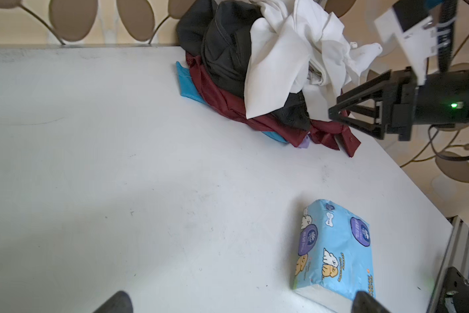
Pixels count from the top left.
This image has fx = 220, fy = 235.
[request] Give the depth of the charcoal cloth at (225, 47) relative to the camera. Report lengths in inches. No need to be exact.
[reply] Approximately 18 inches.
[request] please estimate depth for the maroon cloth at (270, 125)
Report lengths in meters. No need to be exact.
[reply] I'd say 0.47 meters.
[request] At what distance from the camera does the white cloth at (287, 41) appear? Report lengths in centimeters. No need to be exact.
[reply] It's roughly 41 centimeters from the lens.
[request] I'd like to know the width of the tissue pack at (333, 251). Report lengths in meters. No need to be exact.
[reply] roughly 0.11 meters
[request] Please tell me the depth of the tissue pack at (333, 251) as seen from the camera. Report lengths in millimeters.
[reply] It's 306 millimeters away.
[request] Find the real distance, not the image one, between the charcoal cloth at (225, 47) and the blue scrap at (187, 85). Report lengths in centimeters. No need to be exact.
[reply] 10 centimeters or so.
